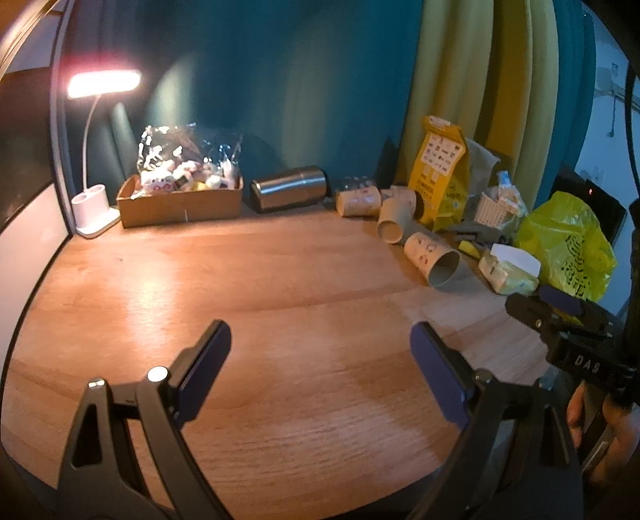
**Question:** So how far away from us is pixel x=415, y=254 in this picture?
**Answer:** Pixel x=415, y=254 sits about 15.6 in away.

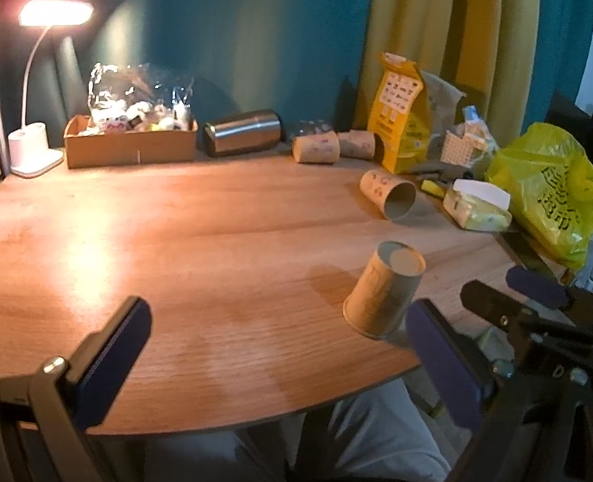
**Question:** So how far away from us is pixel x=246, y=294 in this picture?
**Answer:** Pixel x=246, y=294 sits about 13.0 in away.

